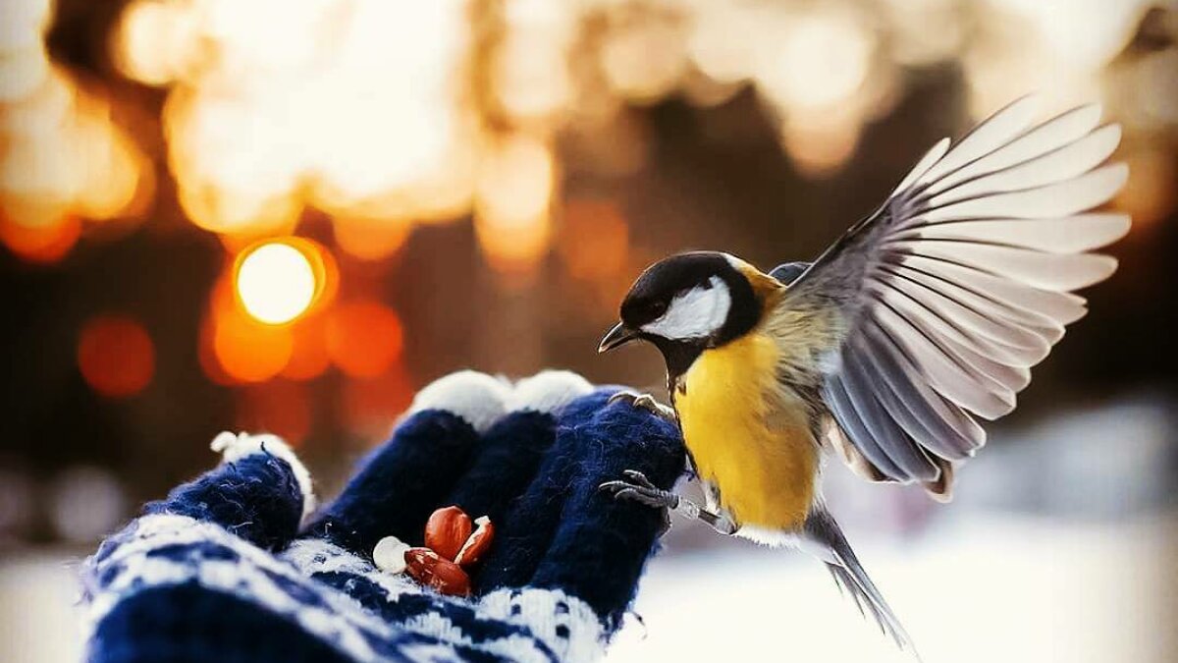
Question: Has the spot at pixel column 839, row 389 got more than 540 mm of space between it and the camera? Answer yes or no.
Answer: No.

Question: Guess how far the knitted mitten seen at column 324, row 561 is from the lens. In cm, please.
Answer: Roughly 33.7 cm.

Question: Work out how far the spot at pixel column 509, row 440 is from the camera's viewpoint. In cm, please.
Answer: Roughly 37.3 cm.

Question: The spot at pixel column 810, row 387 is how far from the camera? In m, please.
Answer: Roughly 0.312 m.

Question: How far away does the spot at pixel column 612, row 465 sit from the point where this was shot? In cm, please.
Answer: Roughly 33.1 cm.

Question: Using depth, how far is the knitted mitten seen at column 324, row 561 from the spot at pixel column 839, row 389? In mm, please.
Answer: Roughly 117 mm.

